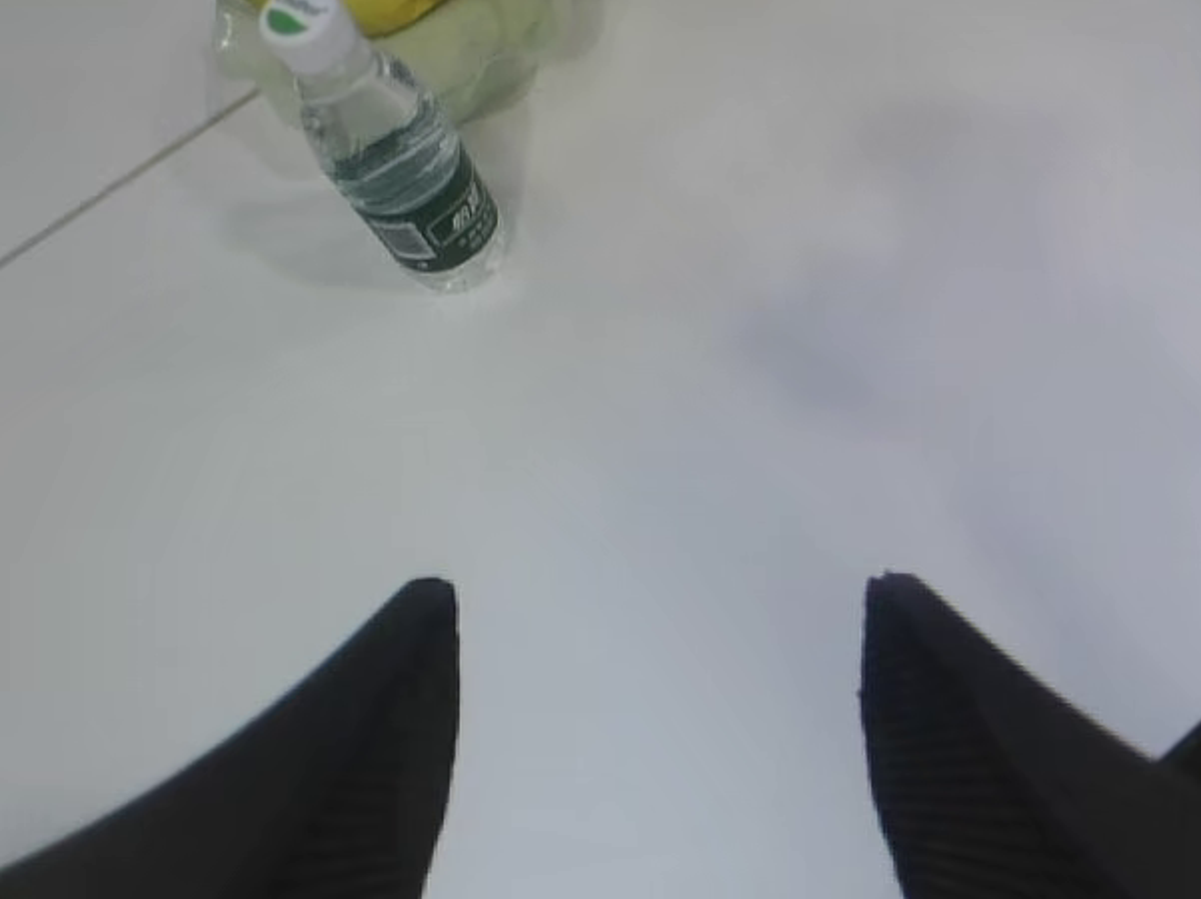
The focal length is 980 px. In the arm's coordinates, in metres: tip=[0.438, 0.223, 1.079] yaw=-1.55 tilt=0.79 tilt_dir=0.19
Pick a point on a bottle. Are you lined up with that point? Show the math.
Bottle: pixel (388, 148)
Spot straight below the gripper: (767, 761)
Offset right in the picture ≈ -0.145 m
Offset up in the picture ≈ 0.238 m
Picture right, in the arm's axes = (cos(yaw), sin(yaw)) = (cos(-1.55), sin(-1.55)) = (0.021, -1.000)
Picture up, in the arm's axes = (-sin(yaw), cos(yaw)) = (1.000, 0.021)
Move = offset right * picture right + offset up * picture up = -0.145 * (0.021, -1.000) + 0.238 * (1.000, 0.021) = (0.235, 0.150) m
Target = tip + move = (0.438, 0.223) + (0.235, 0.150) = (0.673, 0.373) m
Length of the move = sqrt(0.235^2 + 0.150^2) = 0.279 m
Lined up (within 0.02 m)? 0.279 >= 0.02, so no
